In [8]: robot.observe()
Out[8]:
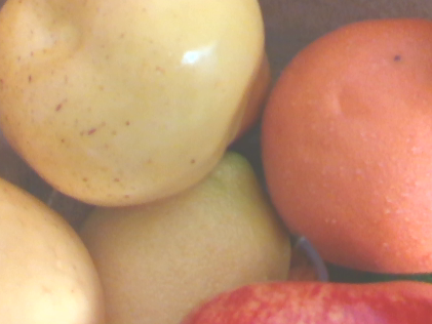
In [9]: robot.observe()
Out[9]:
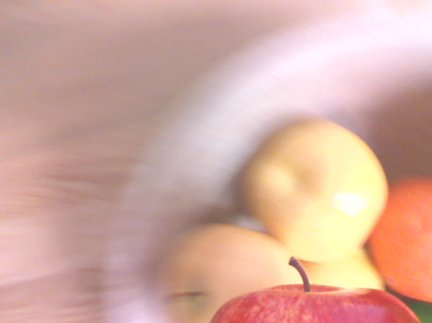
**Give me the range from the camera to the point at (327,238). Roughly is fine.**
Around 23 cm.

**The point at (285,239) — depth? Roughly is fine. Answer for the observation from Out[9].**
It's about 24 cm away.

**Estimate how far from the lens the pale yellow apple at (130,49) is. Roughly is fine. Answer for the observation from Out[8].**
Estimated at 13 cm.

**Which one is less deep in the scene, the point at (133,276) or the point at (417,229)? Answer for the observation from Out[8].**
The point at (417,229) is closer to the camera.

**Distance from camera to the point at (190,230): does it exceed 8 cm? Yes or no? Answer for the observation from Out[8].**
Yes.

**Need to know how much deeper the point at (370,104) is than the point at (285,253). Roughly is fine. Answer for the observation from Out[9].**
4 cm.

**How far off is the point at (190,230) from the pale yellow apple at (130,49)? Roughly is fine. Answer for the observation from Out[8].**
Estimated: 5 cm.

